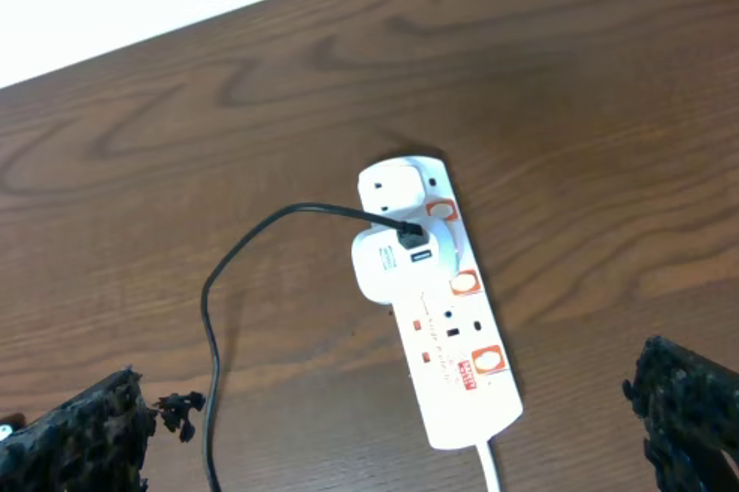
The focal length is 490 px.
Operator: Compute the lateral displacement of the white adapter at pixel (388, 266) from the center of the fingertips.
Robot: right 1.0cm
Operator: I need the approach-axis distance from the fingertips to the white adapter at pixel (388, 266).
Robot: about 20.8cm
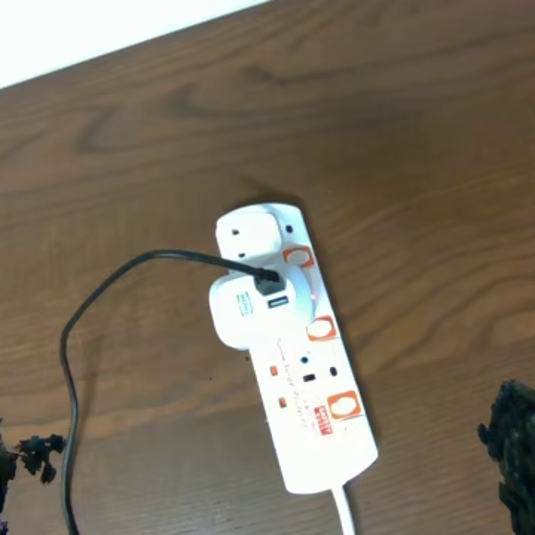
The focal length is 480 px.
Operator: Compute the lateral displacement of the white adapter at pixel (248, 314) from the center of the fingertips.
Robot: right 1.2cm
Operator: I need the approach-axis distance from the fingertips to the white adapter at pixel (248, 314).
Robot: about 20.7cm
